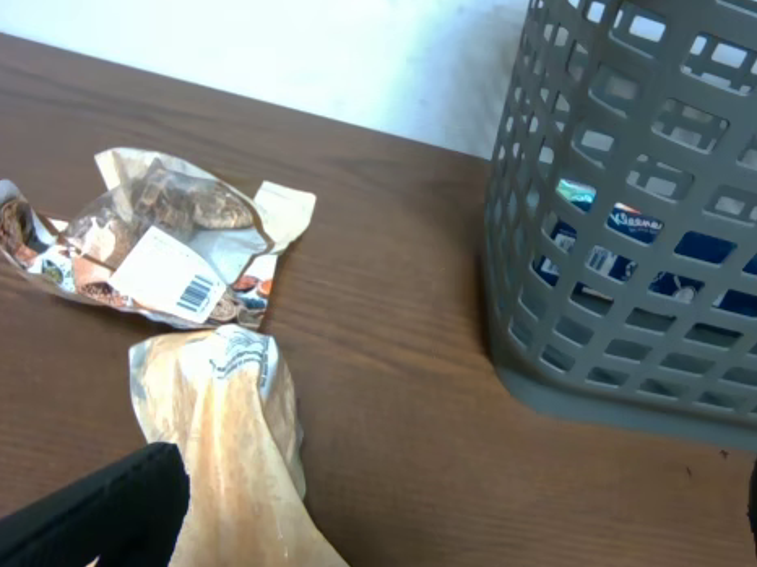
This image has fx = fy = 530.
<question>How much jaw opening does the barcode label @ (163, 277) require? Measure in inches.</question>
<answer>~1.9 in</answer>
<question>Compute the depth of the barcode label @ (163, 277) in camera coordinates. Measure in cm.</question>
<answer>~27.2 cm</answer>
